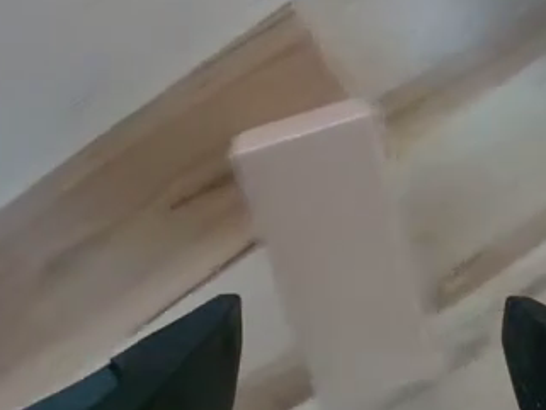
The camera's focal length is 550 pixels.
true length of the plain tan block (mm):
64
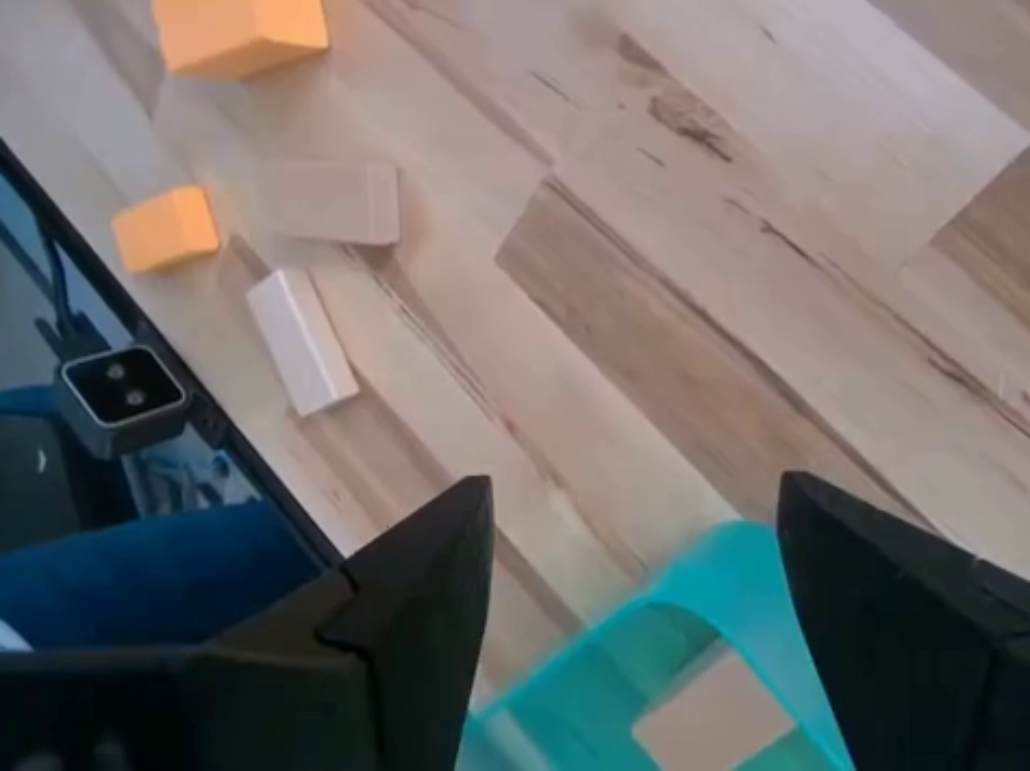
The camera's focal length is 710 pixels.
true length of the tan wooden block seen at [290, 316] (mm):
61
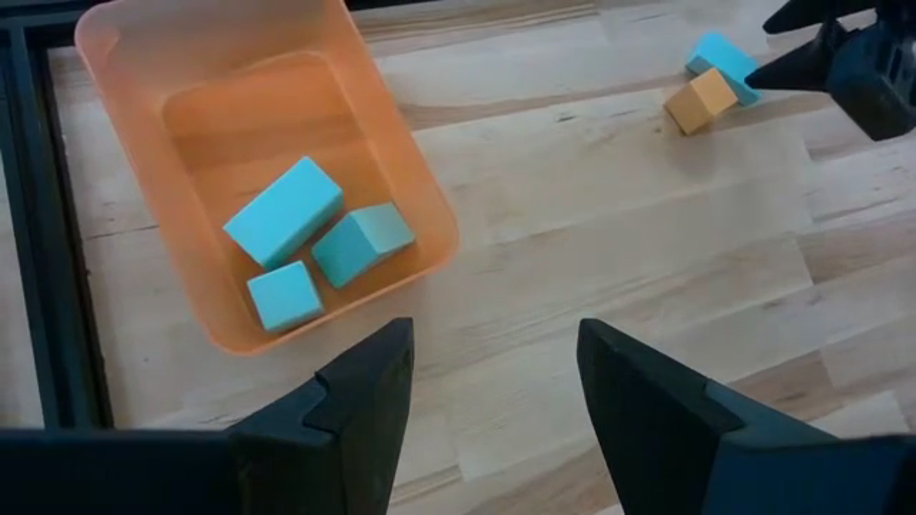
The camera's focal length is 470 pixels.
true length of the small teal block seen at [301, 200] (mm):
60
